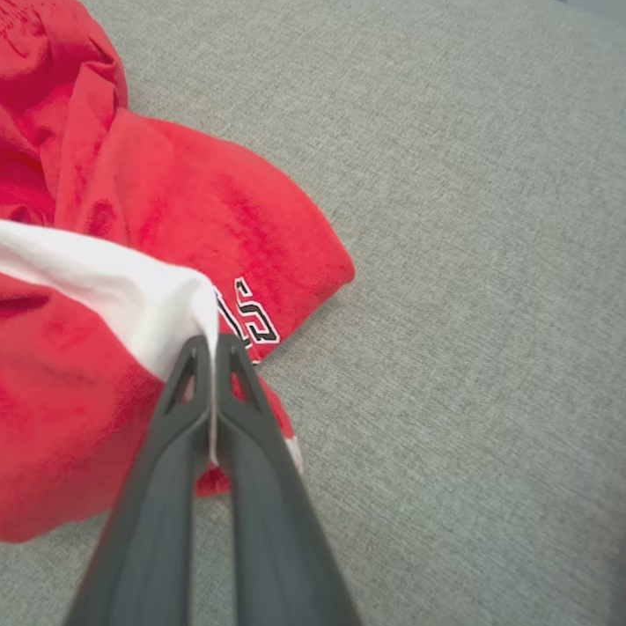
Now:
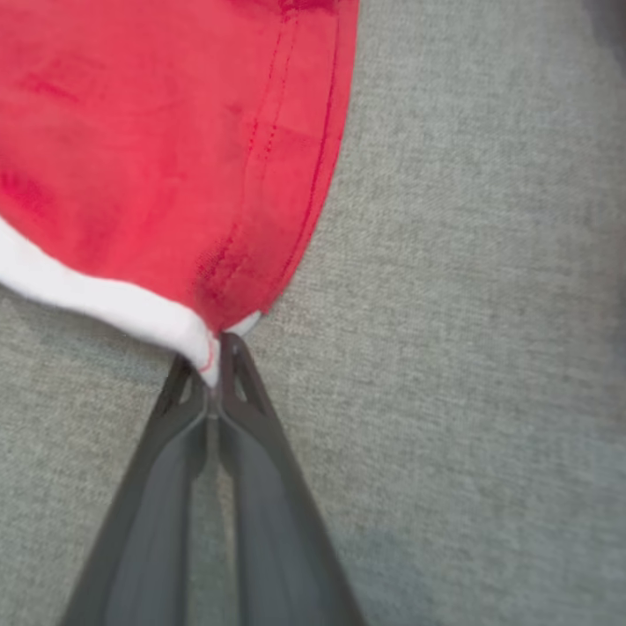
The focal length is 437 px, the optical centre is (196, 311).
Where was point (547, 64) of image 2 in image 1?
out of view
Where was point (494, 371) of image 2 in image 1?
[529, 553]
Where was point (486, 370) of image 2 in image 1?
[525, 551]
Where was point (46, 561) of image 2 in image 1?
[205, 561]
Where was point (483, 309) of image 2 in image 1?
[538, 510]
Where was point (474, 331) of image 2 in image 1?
[527, 522]
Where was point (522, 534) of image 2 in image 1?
out of view
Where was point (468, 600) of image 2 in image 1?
out of view
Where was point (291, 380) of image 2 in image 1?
[399, 508]
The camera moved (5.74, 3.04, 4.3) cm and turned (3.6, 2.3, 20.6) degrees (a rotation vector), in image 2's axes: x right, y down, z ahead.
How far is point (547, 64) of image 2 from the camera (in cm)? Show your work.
In image 1: out of view, so can't triangulate
Depth by eye ≈ 11.5 cm
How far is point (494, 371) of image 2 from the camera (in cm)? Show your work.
In image 1: (529, 553)
Lens distortion: too large to triangulate
Depth by eye ≈ 8.8 cm
